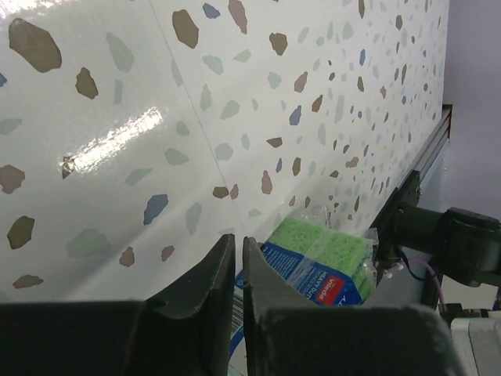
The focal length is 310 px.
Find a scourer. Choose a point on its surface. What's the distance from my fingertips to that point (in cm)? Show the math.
Where the fingertips would meet: pixel (238, 241), depth: about 14.8 cm
Scourer: pixel (340, 251), depth: about 22.3 cm
Forward = object depth - fingertip depth = 22.3 - 14.8 = 7.5 cm
Right of the fingertips: about 7.0 cm
Down from the fingertips: about 2.0 cm
Total distance = sqrt(forward^2 + right^2 + down^2) = sqrt(7.5^2 + 7.0^2 + 2.0^2) = 10.5 cm
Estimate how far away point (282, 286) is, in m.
0.086
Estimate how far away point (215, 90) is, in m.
0.182
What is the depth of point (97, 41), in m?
0.130
